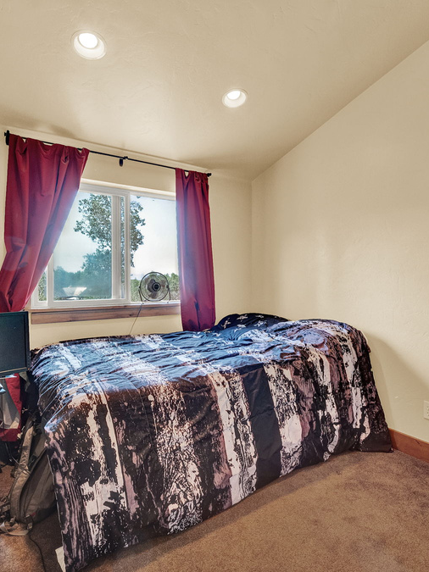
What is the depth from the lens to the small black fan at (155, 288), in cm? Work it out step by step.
Opposite edges: (138, 287), (169, 287)
Actual size across the line of sight ≈ 27.8 cm
Size in pixels = 169 - 138 = 31 px
Focal length ≈ 340 px
Distance from the camera = focal length * actual size / size in pixels = 340 * 27.8 / 31 = 304.9 cm
